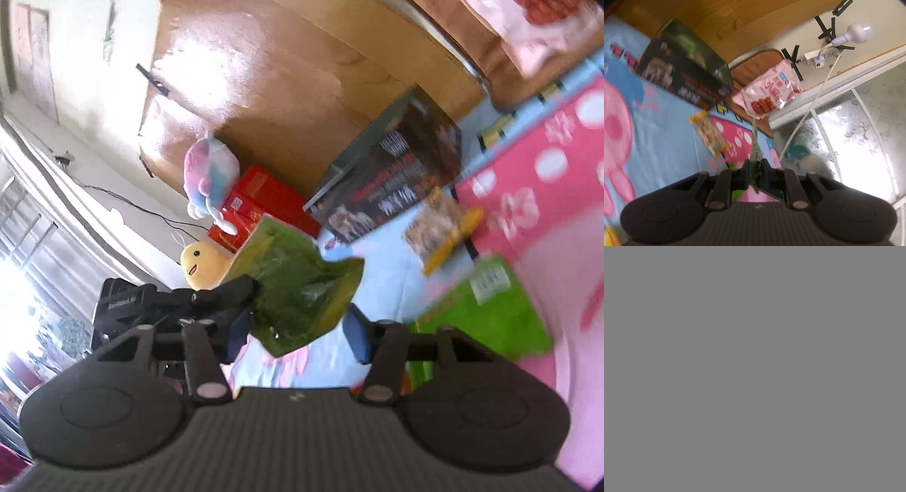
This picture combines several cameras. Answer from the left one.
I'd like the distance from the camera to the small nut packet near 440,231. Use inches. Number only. 7.2
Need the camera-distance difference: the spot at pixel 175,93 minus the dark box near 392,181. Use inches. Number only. 9.6
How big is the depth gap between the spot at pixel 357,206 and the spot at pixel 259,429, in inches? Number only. 11.2
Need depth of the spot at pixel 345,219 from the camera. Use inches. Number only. 14.0
